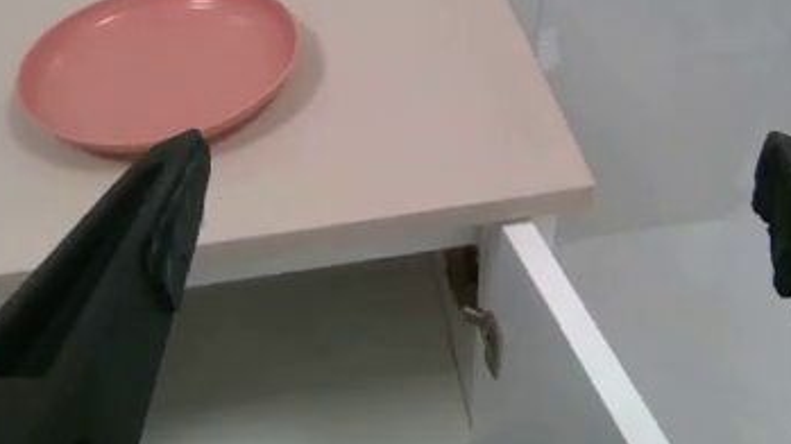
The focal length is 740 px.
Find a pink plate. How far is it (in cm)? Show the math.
Location: (164, 62)
Edge pixels: (20, 91), (297, 42)
Apparent size = √((297 - 20)² + (91 - 42)²) = 281 px
True size ≈ 16.4 cm
Distance = focal length · true size / apparent size = 740 · 16.4 / 281 = 43.2 cm
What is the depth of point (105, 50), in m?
0.476
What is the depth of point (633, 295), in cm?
117.0
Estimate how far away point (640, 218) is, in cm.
135.1
